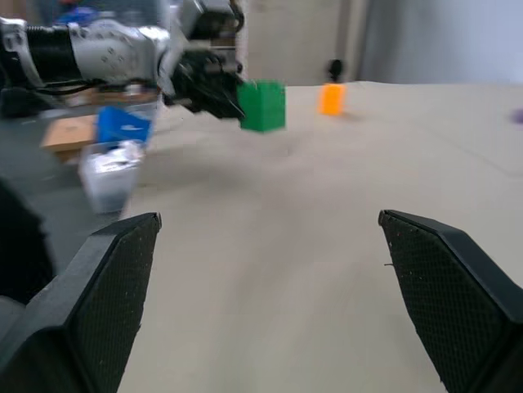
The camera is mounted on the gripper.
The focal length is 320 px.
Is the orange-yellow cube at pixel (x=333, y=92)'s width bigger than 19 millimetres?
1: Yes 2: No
1

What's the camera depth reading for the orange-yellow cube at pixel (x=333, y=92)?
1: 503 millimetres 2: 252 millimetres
1

